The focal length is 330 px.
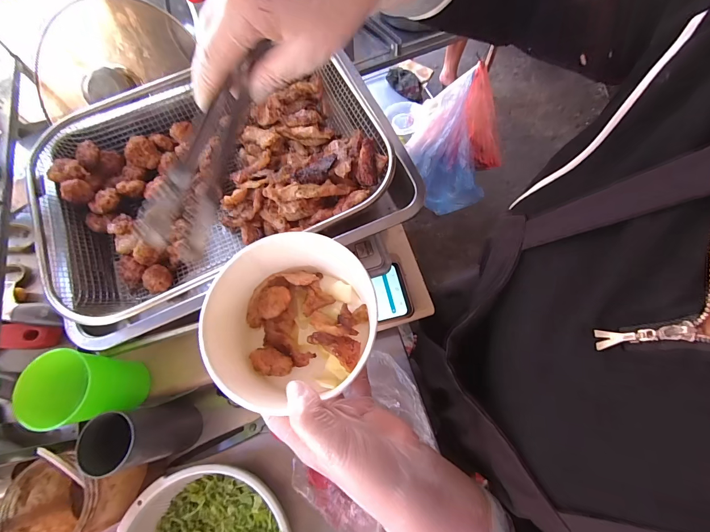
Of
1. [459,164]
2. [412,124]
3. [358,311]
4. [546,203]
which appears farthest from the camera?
[412,124]

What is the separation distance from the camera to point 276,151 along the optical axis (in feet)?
1.355

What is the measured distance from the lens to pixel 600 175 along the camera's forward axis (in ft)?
0.641

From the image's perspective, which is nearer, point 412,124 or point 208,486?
point 208,486

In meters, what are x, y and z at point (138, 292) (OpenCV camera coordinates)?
(-0.247, 0.030, 0.372)

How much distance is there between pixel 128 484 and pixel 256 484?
0.140 m

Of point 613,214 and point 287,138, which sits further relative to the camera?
point 287,138

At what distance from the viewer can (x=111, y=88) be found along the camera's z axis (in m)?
0.412

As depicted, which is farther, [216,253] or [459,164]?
[459,164]

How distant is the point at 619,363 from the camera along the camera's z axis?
168mm

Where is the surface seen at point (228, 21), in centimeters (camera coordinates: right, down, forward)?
(-7.3, -14.2, 18.9)

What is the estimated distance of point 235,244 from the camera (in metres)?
0.391

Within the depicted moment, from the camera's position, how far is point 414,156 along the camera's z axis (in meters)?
1.059

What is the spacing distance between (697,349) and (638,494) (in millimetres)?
71

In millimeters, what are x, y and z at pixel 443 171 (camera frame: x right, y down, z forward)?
(297, -318, 1092)

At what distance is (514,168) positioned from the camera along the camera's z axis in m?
1.669

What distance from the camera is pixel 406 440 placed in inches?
9.34

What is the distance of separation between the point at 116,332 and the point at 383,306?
0.965 ft

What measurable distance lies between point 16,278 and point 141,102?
309mm

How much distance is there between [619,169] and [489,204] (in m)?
1.688

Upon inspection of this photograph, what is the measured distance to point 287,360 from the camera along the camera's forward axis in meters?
0.288

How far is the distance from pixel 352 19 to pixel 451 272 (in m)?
1.304

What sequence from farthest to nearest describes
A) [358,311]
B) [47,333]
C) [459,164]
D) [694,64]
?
[459,164], [47,333], [358,311], [694,64]
